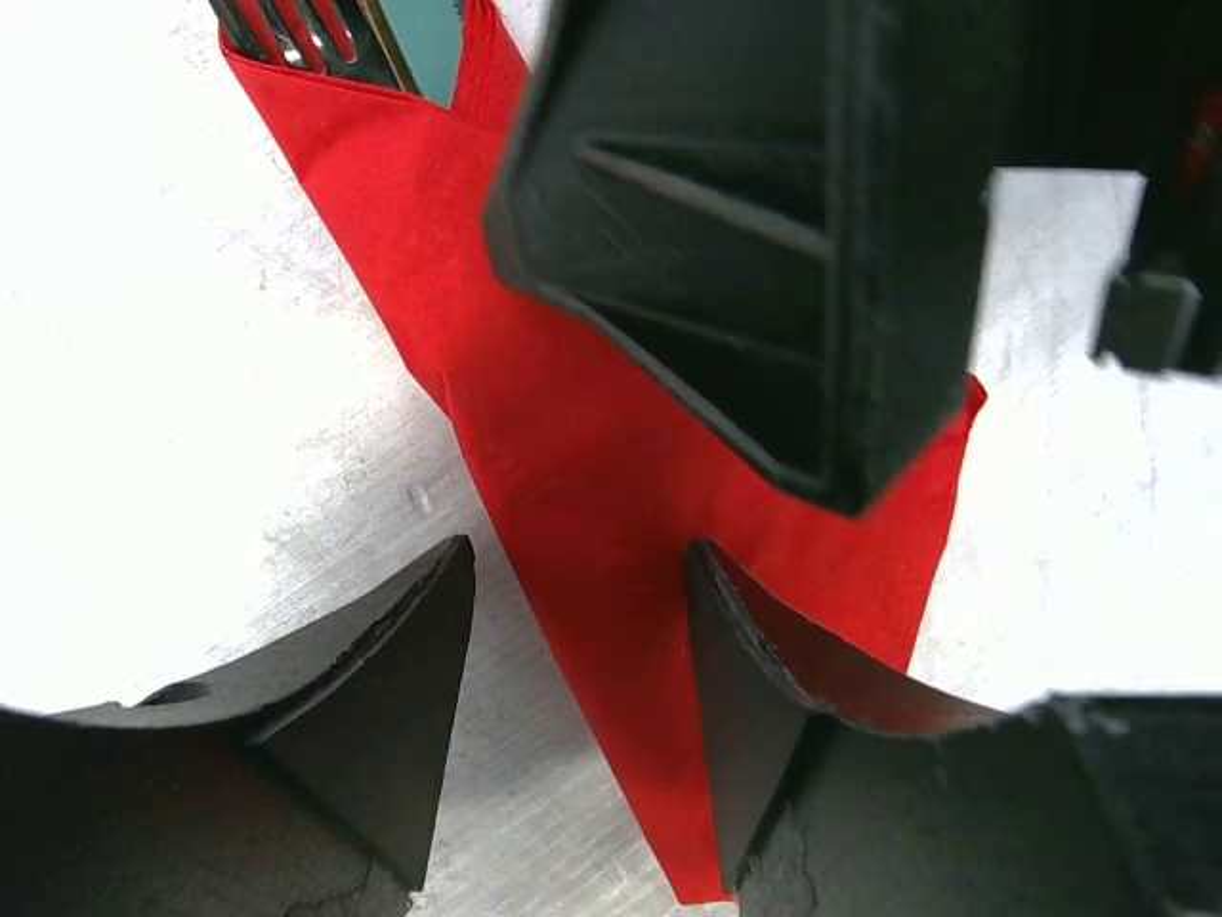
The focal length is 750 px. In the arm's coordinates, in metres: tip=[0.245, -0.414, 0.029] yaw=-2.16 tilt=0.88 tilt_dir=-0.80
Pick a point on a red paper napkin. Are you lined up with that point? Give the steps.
Red paper napkin: at (600, 476)
Where the gripper would land if lowered vertically: (579, 551)
Error right in the image ≈ 0.004 m
Error up in the image ≈ 0.015 m
Image right, in the arm's axes = (cos(yaw), sin(yaw)) = (cos(-2.16), sin(-2.16)) = (-0.556, -0.831)
Image up, in the arm's axes = (-sin(yaw), cos(yaw)) = (0.831, -0.556)
Move = error right · image right + error up · image up = 0.004 · (-0.556, -0.831) + 0.015 · (0.831, -0.556) = (0.010, -0.012) m
New position = tip + move = (0.245, -0.414) + (0.010, -0.012) = (0.255, -0.426) m
Length of the move = √(0.010² + (-0.012)²) = 0.016 m
Lined up (within 0.02 m)? 0.016 < 0.02, so yes
